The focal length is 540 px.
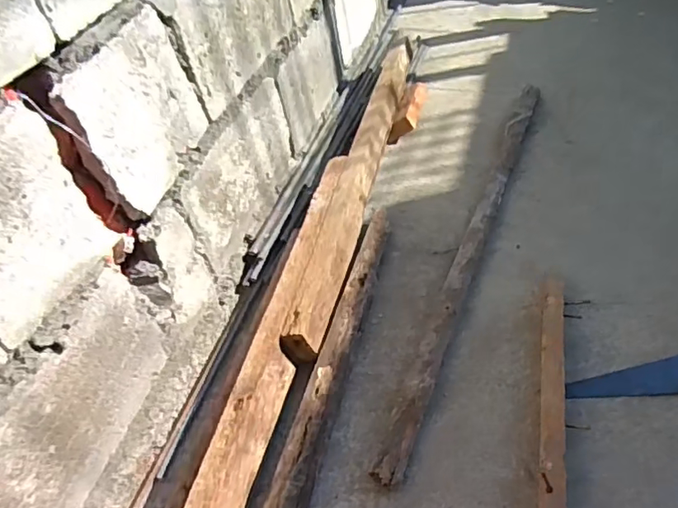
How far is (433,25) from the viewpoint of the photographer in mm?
1887

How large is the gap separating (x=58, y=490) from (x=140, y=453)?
0.431ft

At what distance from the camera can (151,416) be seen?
0.867 metres

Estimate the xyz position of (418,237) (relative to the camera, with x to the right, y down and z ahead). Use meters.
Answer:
(0.172, -0.032, 1.112)

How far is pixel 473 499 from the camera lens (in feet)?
2.307

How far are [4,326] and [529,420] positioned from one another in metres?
0.652

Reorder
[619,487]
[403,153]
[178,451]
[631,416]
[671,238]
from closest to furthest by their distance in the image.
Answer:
[619,487] < [631,416] < [178,451] < [671,238] < [403,153]

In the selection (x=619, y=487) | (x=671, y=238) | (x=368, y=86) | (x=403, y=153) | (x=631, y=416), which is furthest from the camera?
(x=368, y=86)

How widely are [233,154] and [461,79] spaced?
76.3 centimetres

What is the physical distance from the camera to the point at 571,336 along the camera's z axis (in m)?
0.852

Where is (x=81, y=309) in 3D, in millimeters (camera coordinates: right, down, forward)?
(-297, 71, 732)

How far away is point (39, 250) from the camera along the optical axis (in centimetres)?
67.1

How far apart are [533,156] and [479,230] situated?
13.46 inches

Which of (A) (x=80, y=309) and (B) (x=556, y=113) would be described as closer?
(A) (x=80, y=309)

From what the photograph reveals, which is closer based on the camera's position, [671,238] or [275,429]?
[275,429]

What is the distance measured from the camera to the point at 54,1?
684 millimetres

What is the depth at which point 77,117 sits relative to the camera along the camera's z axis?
725mm

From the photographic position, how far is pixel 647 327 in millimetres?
845

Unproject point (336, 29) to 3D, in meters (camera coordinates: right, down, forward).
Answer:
(0.014, -0.591, 1.517)

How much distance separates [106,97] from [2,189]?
0.632 feet

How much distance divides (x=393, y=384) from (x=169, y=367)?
1.140ft

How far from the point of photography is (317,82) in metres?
1.411

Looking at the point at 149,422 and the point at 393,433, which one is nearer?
the point at 393,433
